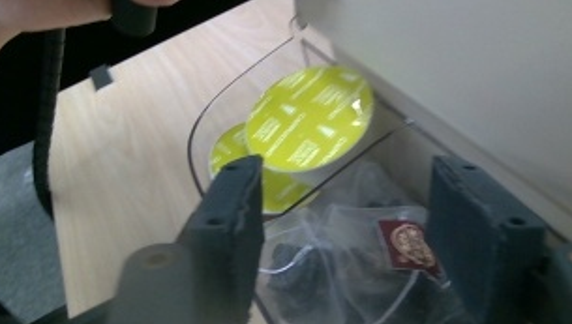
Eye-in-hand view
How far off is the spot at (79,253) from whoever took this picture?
Its depth is about 30.2 centimetres.
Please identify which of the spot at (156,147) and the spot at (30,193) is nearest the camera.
It looks like the spot at (156,147) is nearer.
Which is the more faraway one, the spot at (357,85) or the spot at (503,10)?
The spot at (357,85) is the farther one.
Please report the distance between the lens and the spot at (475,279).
Its depth is about 7.5 centimetres.
